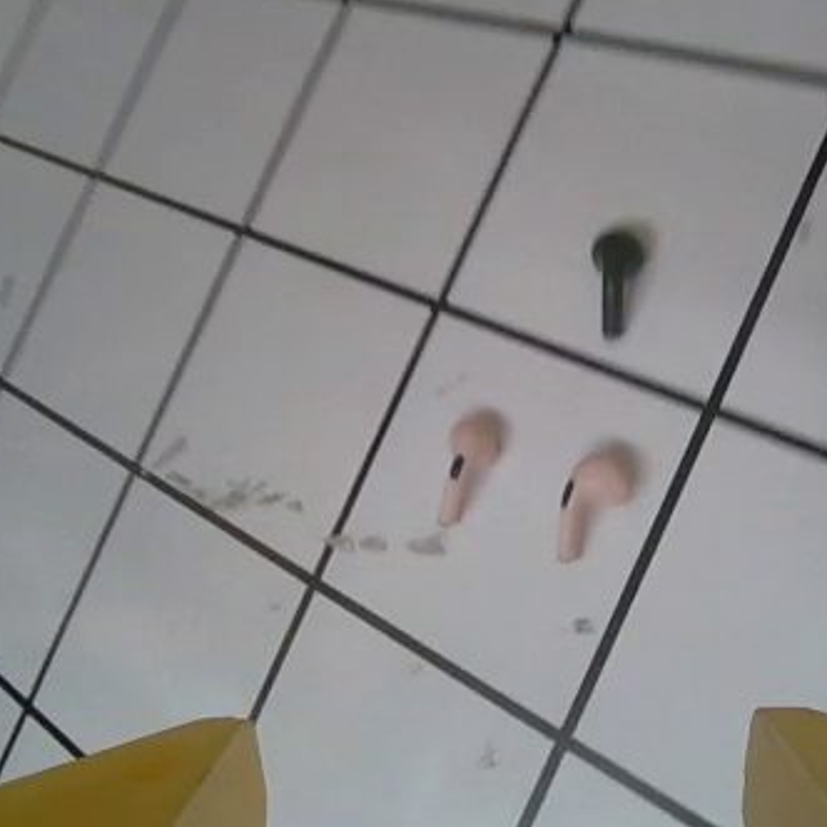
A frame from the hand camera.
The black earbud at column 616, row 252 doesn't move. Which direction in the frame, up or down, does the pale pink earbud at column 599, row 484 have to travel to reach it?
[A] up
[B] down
[A] up
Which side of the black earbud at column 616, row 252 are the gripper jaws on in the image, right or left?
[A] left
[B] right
[A] left
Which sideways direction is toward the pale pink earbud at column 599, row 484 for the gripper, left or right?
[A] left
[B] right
[B] right
